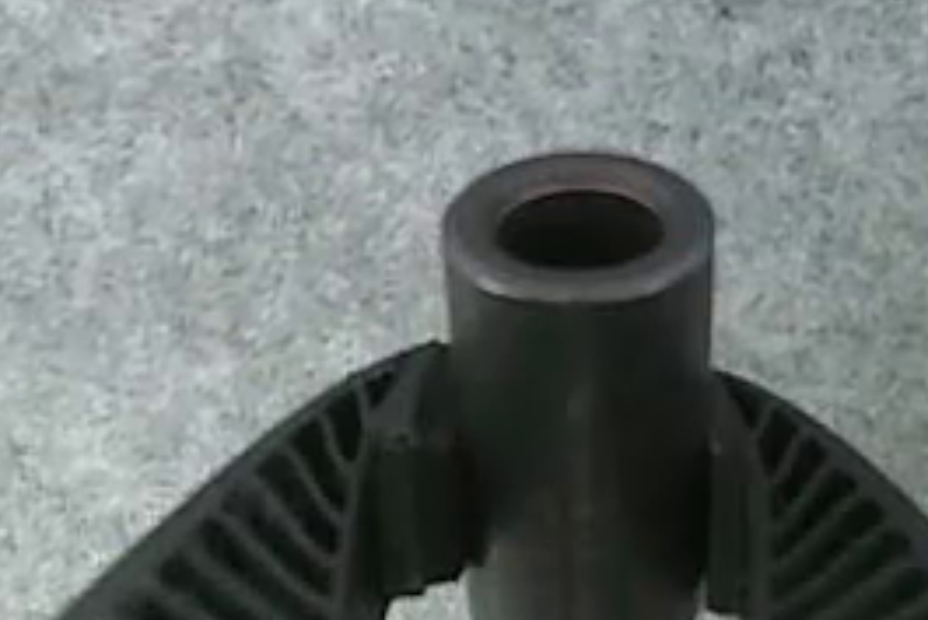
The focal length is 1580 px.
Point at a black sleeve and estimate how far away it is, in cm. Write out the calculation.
Position in the image: (579, 359)
Endpoints: (456, 416), (712, 410)
Size in the image = √((712 − 456)² + (416 − 410)²) = 256 px
Actual size ≈ 2.0 cm
Depth = focal length × actual size / size in the image = 1580 × 2.0 / 256 = 12.3 cm
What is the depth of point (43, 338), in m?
0.25
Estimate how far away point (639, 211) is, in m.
0.12
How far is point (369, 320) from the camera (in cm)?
24.3
